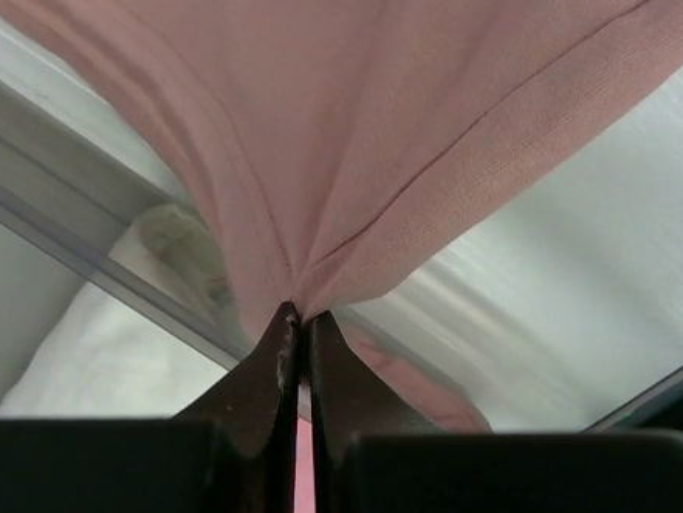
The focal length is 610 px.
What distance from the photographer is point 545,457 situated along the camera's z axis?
34mm

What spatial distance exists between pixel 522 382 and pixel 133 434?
0.267 metres

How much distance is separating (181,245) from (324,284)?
12.0 cm

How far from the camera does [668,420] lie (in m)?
0.270

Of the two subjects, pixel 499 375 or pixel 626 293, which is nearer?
pixel 626 293

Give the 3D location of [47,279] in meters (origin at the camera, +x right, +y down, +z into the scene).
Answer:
(-0.144, 0.011, 0.289)

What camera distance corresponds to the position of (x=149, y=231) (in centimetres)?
24.1

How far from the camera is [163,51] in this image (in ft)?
0.711

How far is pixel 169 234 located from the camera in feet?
0.799

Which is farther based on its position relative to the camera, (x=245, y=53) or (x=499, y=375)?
(x=499, y=375)

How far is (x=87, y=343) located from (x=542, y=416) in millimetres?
204

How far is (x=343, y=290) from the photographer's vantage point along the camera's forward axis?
0.461ft

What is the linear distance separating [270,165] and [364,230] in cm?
7.1

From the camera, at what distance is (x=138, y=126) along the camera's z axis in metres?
0.228

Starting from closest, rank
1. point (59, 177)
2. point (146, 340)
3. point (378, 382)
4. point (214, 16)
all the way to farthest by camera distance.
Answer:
point (378, 382) → point (214, 16) → point (146, 340) → point (59, 177)

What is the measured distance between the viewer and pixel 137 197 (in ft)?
0.842

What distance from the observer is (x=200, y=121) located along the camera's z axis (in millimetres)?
218

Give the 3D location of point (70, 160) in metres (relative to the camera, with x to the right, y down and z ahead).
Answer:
(-0.116, -0.041, 0.252)

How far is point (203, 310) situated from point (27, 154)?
106 mm

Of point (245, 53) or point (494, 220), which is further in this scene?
point (494, 220)

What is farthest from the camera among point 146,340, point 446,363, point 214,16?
point 446,363

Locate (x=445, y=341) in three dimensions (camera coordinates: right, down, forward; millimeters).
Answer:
(46, 38, 274)

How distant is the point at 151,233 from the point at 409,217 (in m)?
0.133
